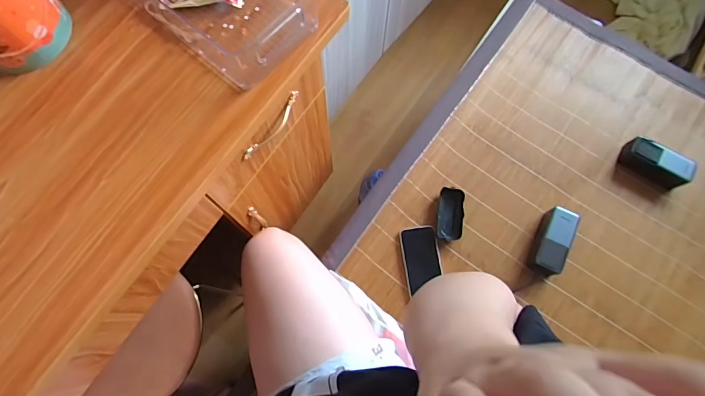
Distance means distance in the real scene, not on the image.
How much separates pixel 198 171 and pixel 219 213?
0.543 feet

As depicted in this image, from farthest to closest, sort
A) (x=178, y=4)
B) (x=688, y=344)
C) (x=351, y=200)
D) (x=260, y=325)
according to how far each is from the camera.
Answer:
1. (x=351, y=200)
2. (x=688, y=344)
3. (x=260, y=325)
4. (x=178, y=4)

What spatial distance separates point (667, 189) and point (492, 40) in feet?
1.82

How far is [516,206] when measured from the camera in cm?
84.4

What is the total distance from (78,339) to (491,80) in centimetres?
90.3

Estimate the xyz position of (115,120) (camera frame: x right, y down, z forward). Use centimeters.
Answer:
(-30.7, -10.0, 51.1)

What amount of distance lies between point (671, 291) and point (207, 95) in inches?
38.37

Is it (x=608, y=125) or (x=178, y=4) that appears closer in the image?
(x=178, y=4)

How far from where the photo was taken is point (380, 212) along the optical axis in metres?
0.81

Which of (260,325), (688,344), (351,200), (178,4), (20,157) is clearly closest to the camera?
(20,157)

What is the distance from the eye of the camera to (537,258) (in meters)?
0.80

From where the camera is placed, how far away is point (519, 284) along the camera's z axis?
2.636ft

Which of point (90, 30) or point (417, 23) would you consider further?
point (417, 23)

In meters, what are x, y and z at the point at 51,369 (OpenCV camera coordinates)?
(-0.325, 0.185, 0.425)

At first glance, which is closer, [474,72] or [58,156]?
[58,156]

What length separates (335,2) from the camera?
0.56 m

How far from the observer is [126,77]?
52.9cm

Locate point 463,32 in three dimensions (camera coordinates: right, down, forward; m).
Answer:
(0.391, -0.584, 1.394)

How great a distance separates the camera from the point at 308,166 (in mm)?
912

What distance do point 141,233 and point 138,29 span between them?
293 mm

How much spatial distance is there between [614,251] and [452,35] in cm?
92.5

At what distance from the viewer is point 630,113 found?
2.838ft

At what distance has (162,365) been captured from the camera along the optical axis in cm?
69.7
